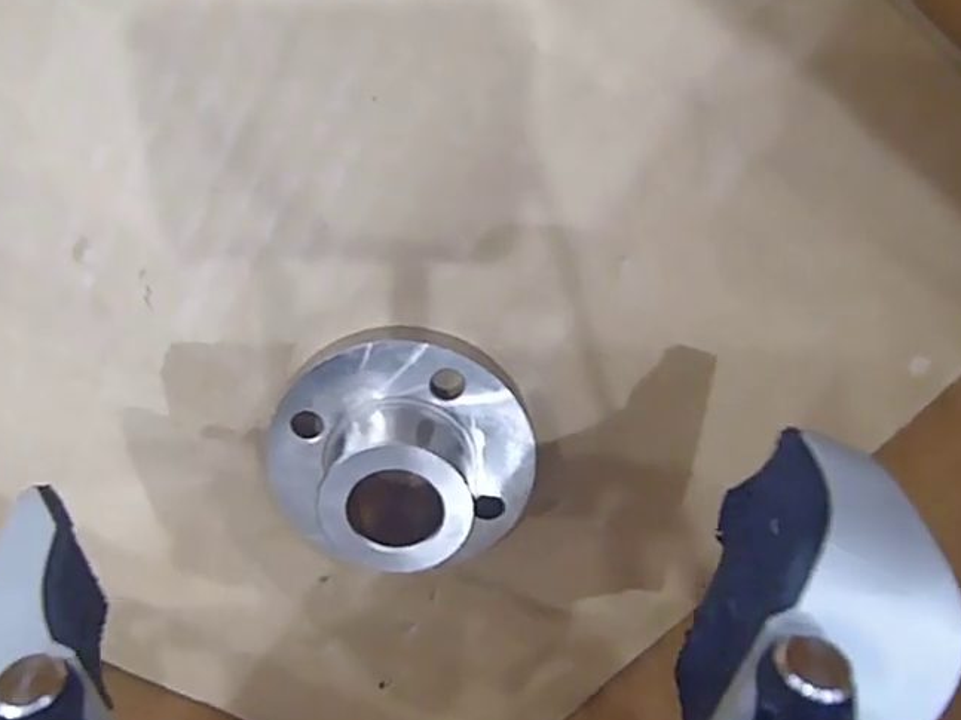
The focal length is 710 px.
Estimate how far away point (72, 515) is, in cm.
16.6
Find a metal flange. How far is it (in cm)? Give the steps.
Location: (403, 462)
Endpoints: (263, 449), (536, 449)
Apparent size = 536 - 263 = 273 px
Real size ~ 5.6 cm
Depth = focal length * real size / apparent size = 710 * 5.6 / 273 = 14.6 cm
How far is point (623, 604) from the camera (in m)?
0.174
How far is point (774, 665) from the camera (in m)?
0.077
